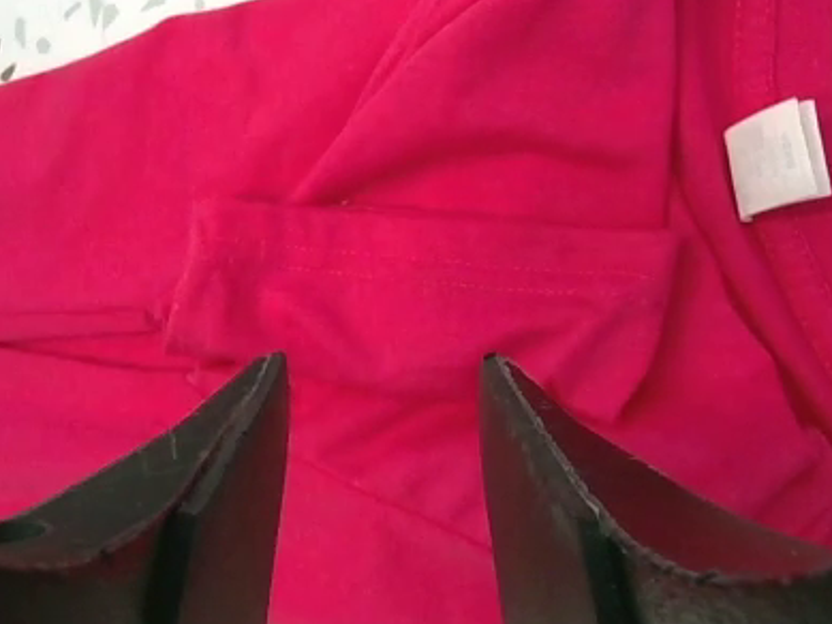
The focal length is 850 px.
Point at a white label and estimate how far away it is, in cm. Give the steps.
Position in the image: (779, 165)
Endpoints: (767, 109), (785, 203)
Size in the image = √((785 - 767)² + (203 - 109)²) = 96 px
True size ≈ 2.5 cm
Depth = focal length × true size / size in the image = 850 × 2.5 / 96 = 22.1 cm
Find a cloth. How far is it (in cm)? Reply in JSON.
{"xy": [422, 161], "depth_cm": 26.4}
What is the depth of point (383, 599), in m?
0.27
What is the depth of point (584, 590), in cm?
7.1
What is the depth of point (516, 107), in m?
0.24
